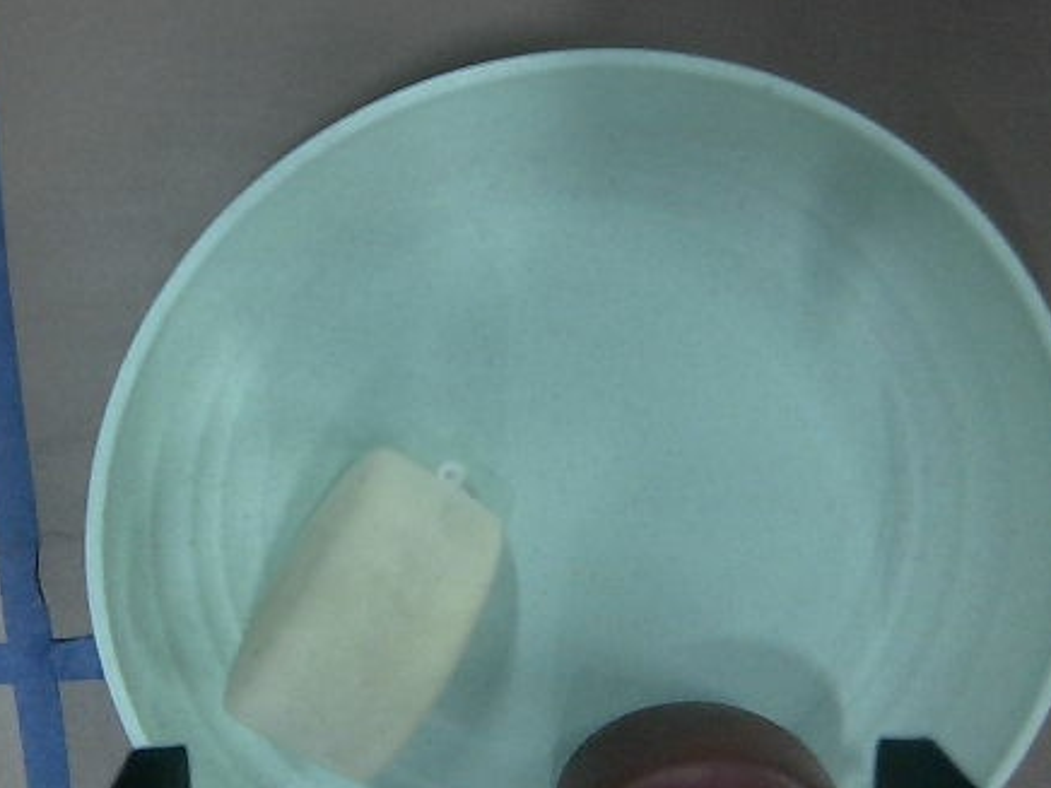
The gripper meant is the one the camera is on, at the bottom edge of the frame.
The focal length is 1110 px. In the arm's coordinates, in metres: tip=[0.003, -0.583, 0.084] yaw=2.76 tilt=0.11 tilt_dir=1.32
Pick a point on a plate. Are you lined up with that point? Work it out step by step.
Plate: at (746, 374)
Going straight down, the gripper lands at: (495, 586)
Gap right in the image ≈ 0.055 m
Gap up in the image ≈ 0.038 m
Image right, in the arm's axes = (cos(yaw), sin(yaw)) = (cos(2.76), sin(2.76)) = (-0.928, 0.372)
Image up, in the arm's axes = (-sin(yaw), cos(yaw)) = (-0.372, -0.928)
Move = gap right * image right + gap up * image up = 0.055 * (-0.928, 0.372) + 0.038 * (-0.372, -0.928) = (-0.065, -0.015) m
Target = tip + move = (0.003, -0.583) + (-0.065, -0.015) = (-0.062, -0.598) m
Length of the move = sqrt((-0.065)^2 + (-0.015)^2) = 0.067 m
Lined up (within 0.02 m)? 0.067 >= 0.02, so no
